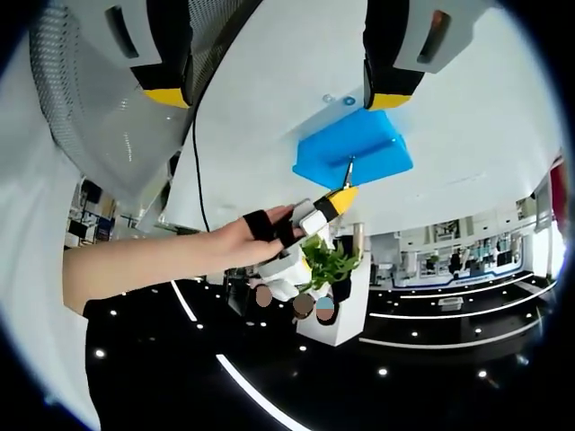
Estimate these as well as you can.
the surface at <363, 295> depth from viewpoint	292.3 centimetres
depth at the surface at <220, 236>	23.3 centimetres
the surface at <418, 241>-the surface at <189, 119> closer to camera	the surface at <189, 119>
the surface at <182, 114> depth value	25.9 centimetres
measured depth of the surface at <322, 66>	16.9 centimetres
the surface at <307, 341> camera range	264.0 centimetres
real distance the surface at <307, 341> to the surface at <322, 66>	371.5 centimetres
